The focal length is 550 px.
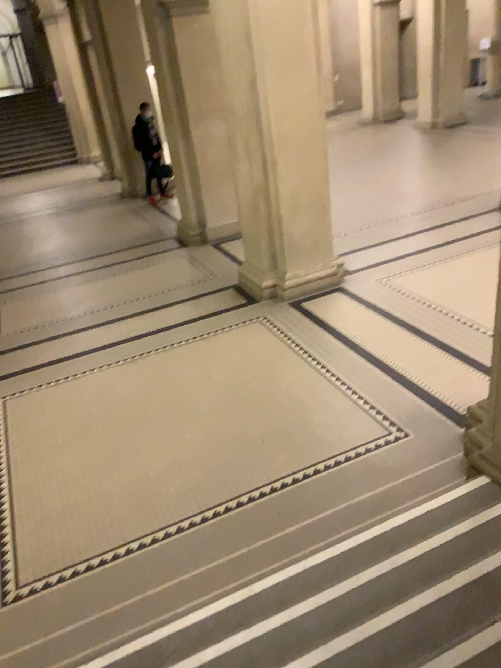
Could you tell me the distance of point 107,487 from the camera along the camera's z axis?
12.3ft

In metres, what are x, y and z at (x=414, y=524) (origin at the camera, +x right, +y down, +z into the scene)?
(0.87, 1.04, 2.89)

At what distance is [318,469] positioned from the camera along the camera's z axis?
3.68m

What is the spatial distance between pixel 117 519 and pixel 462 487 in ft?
6.92

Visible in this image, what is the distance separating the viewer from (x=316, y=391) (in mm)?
4500

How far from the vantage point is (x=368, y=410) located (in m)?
4.17

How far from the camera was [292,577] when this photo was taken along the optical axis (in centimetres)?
276

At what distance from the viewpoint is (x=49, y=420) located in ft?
15.1

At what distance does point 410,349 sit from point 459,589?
2.76 metres

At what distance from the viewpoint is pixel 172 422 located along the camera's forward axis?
14.4 ft

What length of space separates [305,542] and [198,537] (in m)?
0.65

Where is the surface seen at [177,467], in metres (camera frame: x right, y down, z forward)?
(-0.50, 0.99, 3.88)

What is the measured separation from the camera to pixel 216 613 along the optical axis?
8.66ft

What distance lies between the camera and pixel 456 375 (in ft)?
14.4

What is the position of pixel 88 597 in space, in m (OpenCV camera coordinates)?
(-0.87, 1.46, 2.98)

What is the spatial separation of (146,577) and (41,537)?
0.79 metres

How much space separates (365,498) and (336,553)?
66 cm

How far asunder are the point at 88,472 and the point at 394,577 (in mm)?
2297
